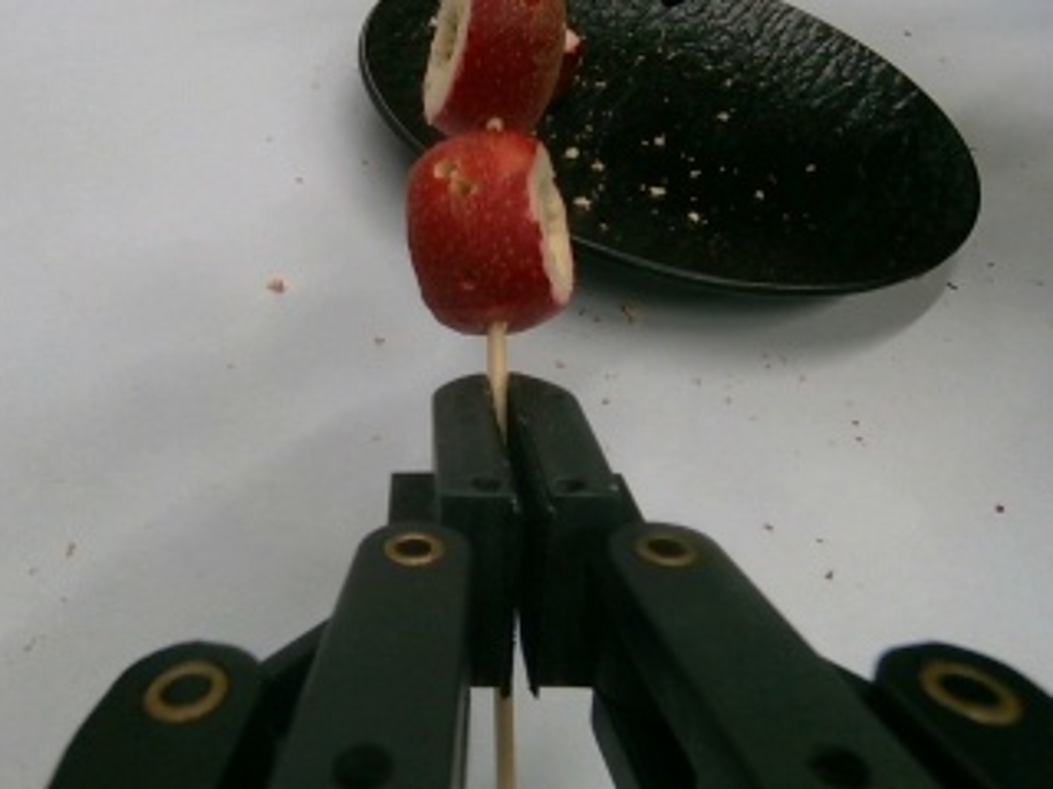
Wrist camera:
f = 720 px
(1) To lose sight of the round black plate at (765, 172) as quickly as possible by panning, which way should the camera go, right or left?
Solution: left
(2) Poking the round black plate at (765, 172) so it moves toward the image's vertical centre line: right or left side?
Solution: right
